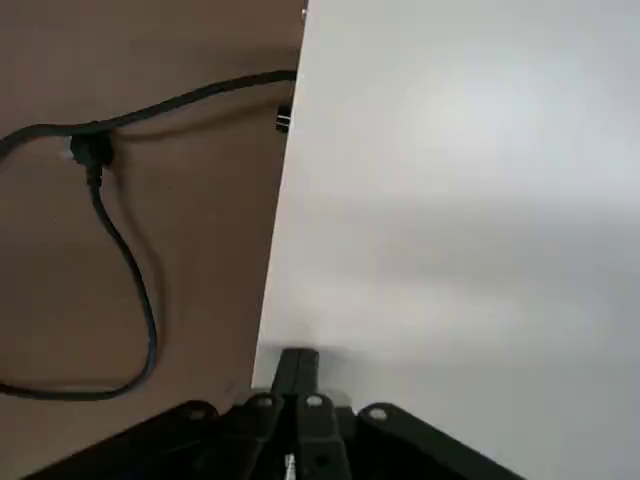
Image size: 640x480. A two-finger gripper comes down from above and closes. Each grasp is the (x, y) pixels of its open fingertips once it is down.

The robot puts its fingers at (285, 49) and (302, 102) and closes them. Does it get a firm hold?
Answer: No

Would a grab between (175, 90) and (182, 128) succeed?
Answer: Yes

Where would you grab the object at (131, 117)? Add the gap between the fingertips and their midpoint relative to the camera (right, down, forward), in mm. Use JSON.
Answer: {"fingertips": [[172, 91], [182, 128]], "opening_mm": 29, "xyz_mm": [-118, -111, 315]}

